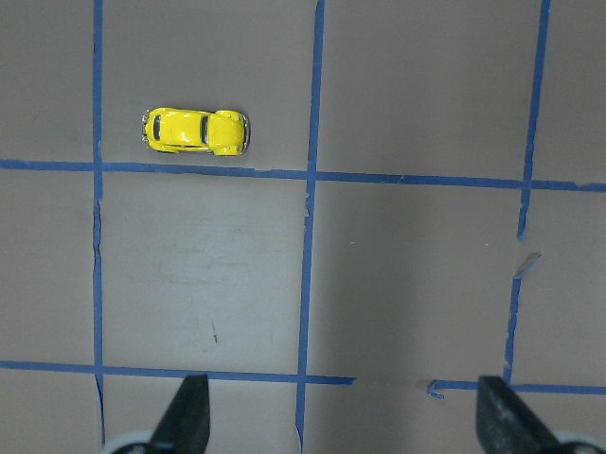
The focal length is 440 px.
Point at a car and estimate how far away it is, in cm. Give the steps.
Position in the image: (220, 132)
Edges: (142, 129), (249, 133)
Size in pixels = sqrt((249 - 142)**2 + (133 - 129)**2) = 107 px
Physical size ~ 11.1 cm
Distance = focal length * physical size / size in pixels = 440 * 11.1 / 107 = 45.6 cm
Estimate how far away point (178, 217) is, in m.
0.490
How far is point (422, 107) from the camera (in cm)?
48.0
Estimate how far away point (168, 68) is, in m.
0.473
